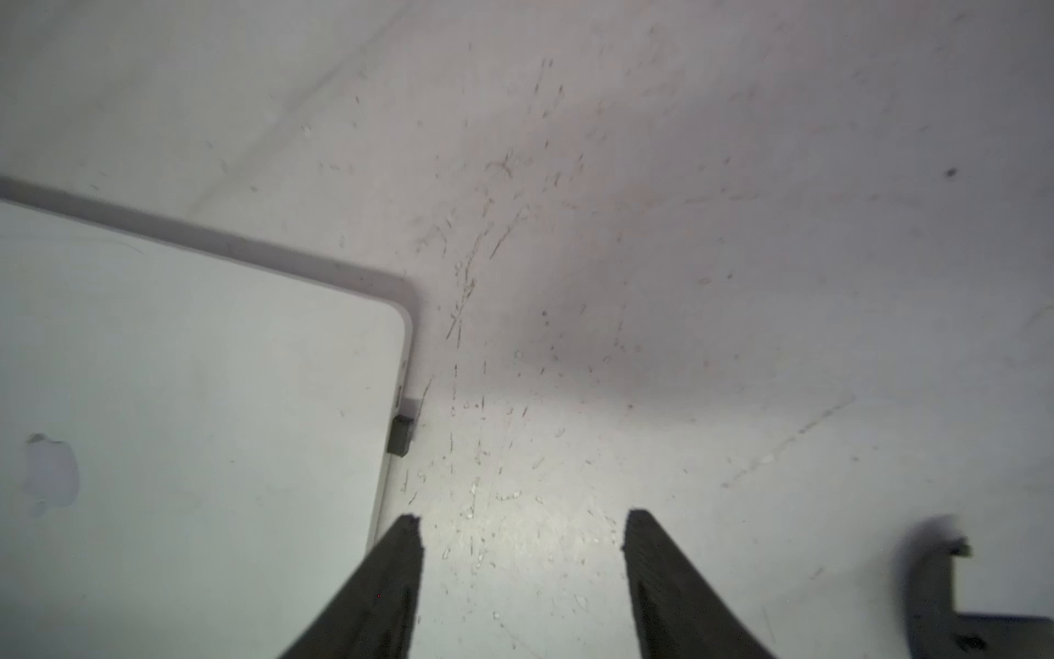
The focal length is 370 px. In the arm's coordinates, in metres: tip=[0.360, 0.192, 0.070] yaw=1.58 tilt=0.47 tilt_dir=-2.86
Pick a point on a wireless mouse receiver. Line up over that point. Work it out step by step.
Wireless mouse receiver: pixel (400, 435)
Where the gripper would land: (540, 454)
Offset right in the image ≈ -0.056 m
Offset up in the image ≈ 0.006 m
Image right, in the arm's axes = (cos(yaw), sin(yaw)) = (cos(1.58), sin(1.58)) = (-0.009, 1.000)
Image up, in the arm's axes = (-sin(yaw), cos(yaw)) = (-1.000, -0.009)
Move = offset right × image right + offset up × image up = -0.056 × (-0.009, 1.000) + 0.006 × (-1.000, -0.009) = (-0.005, -0.056) m
Target = tip + move = (0.360, 0.192) + (-0.005, -0.056) = (0.355, 0.136) m
Length of the move = √((-0.005)² + (-0.056)²) = 0.056 m
Lined up to begin with (within 0.02 m)? 0.056 ≥ 0.02, so no
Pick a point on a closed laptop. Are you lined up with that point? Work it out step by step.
Closed laptop: pixel (199, 401)
Where the gripper would land: (540, 454)
Offset right in the image ≈ -0.143 m
Offset up in the image ≈ 0.016 m
Image right, in the arm's axes = (cos(yaw), sin(yaw)) = (cos(1.58), sin(1.58)) = (-0.009, 1.000)
Image up, in the arm's axes = (-sin(yaw), cos(yaw)) = (-1.000, -0.009)
Move = offset right × image right + offset up × image up = -0.143 × (-0.009, 1.000) + 0.016 × (-1.000, -0.009) = (-0.015, -0.143) m
Target = tip + move = (0.360, 0.192) + (-0.015, -0.143) = (0.345, 0.049) m
Length of the move = √((-0.015)² + (-0.143)²) = 0.144 m
Lined up (within 0.02 m)? 0.144 ≥ 0.02, so no
